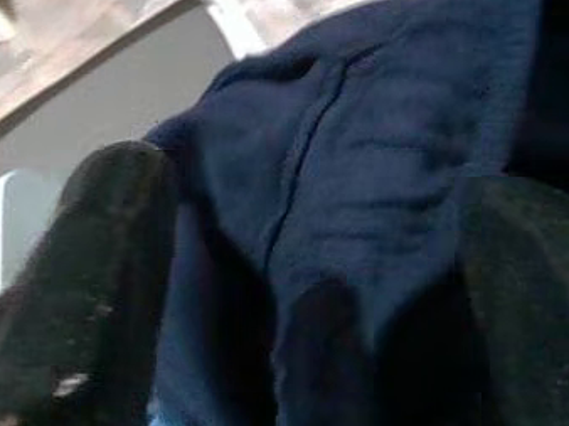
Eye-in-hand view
From where this photo was taken, how far away is point (441,191)? No need to be exact.
Answer:
Close to 11 cm.
From where this photo was taken, how far away is point (288,364)? No need to be exact.
Answer:
Close to 12 cm.
From where this photo was taken, how far away is point (110,83)? No need to be exact.
Answer:
Close to 71 cm.
From where this photo was taken, how far away is point (438,53)? No need to be exact.
Answer:
Close to 12 cm.
From where this photo was taken, how far away is point (453,243)? No need to be exact.
Answer:
Close to 11 cm.
From where this photo was taken, how far away is point (164,238)? No need to be exact.
Answer:
Close to 9 cm.
Point (483,204) is less than 4 cm from camera, true?
Answer:
Nope.
